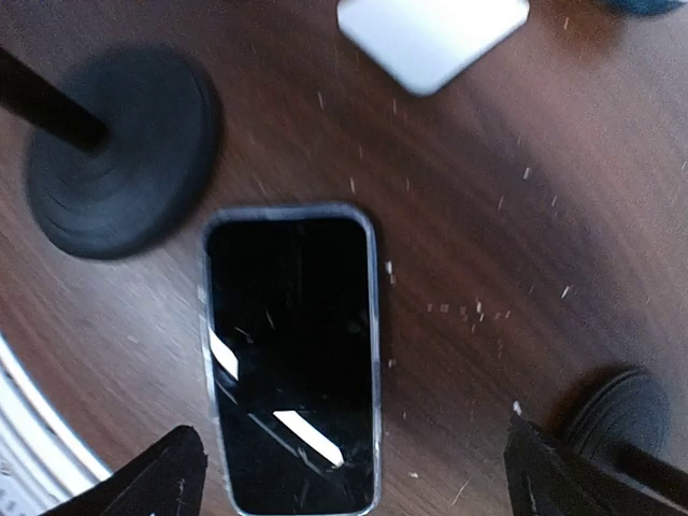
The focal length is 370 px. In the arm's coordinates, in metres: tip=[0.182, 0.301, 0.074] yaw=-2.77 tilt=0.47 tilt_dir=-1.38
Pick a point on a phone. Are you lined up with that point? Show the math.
Phone: pixel (292, 344)
Spot straight below the gripper: (341, 386)
Error right in the image ≈ -0.021 m
Error up in the image ≈ 0.020 m
Image right, in the arm's axes = (cos(yaw), sin(yaw)) = (cos(-2.77), sin(-2.77)) = (-0.932, -0.363)
Image up, in the arm's axes = (-sin(yaw), cos(yaw)) = (0.363, -0.932)
Move = error right × image right + error up × image up = -0.021 × (-0.932, -0.363) + 0.020 × (0.363, -0.932) = (0.027, -0.011) m
Goal = tip + move = (0.182, 0.301) + (0.027, -0.011) = (0.209, 0.290) m
Distance to move = √(0.027² + (-0.011)²) = 0.029 m
Lined up (within 0.02 m)? 0.029 ≥ 0.02, so no
